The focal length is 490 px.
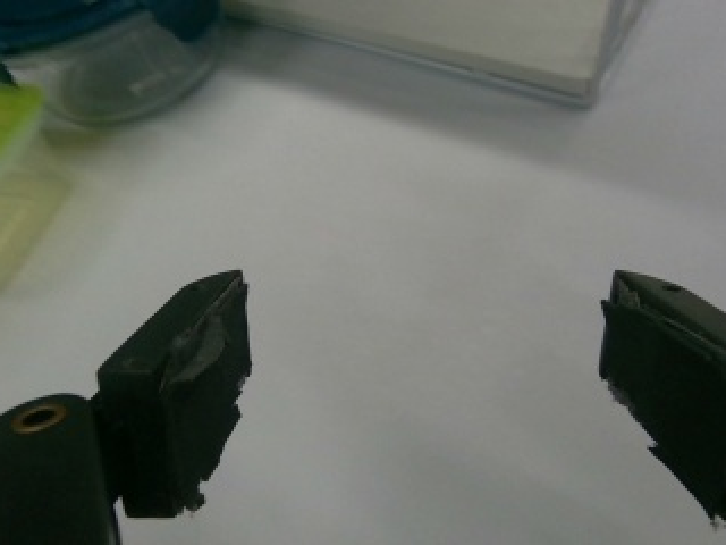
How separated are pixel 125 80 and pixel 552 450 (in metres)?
0.274

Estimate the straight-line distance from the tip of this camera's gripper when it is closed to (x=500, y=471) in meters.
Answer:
0.082

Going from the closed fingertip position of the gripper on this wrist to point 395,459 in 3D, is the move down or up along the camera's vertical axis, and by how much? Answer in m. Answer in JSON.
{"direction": "down", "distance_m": 0.058}

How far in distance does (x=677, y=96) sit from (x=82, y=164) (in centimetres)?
31.6

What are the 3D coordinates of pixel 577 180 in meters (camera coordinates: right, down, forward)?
(0.096, -0.041, 0.217)

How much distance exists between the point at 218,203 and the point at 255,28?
0.150m

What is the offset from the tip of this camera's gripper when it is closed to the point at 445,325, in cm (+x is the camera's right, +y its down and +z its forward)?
(1.9, 1.4, 7.9)

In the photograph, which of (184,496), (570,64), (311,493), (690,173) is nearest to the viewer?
(184,496)

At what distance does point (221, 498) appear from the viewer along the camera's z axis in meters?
0.172

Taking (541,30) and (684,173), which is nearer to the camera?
(684,173)

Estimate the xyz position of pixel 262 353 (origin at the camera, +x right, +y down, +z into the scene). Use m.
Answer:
(-0.040, 0.032, 0.200)

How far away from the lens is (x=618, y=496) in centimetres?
14.9

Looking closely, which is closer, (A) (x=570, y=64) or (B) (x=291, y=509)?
(B) (x=291, y=509)

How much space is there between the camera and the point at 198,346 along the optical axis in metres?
0.078

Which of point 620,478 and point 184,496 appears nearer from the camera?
point 184,496

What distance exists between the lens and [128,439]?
0.068 m

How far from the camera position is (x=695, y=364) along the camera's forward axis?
0.232 feet

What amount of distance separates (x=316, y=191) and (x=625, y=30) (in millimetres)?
180

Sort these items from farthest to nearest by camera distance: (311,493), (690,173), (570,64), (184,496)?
(570,64) → (690,173) → (311,493) → (184,496)

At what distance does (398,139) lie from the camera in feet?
0.820

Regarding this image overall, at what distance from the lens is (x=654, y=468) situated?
15.1 cm

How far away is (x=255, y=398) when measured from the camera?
0.190m

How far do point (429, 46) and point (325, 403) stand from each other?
0.642 feet

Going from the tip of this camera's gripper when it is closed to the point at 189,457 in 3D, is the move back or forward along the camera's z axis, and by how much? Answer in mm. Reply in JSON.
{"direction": "back", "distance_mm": 40}

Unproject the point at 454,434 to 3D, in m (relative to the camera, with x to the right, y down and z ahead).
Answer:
(0.032, 0.056, 0.169)

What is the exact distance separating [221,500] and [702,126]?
10.10 inches

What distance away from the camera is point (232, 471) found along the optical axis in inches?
6.96
